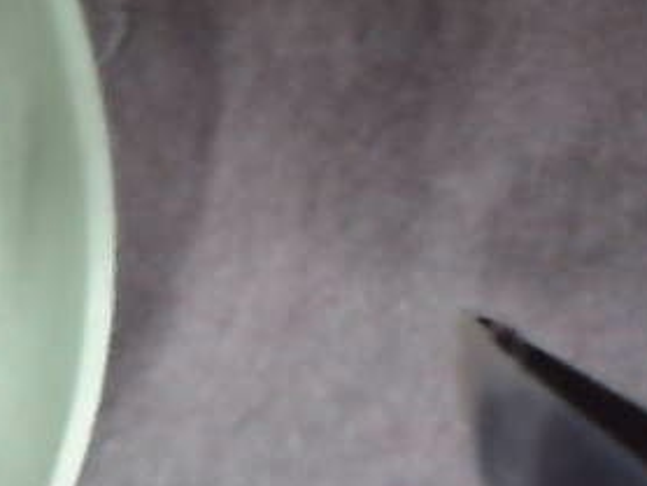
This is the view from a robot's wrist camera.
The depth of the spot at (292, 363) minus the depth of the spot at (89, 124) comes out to 37mm.
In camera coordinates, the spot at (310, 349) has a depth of 159mm.
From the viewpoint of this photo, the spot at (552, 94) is 148mm away.
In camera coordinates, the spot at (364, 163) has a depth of 150mm.
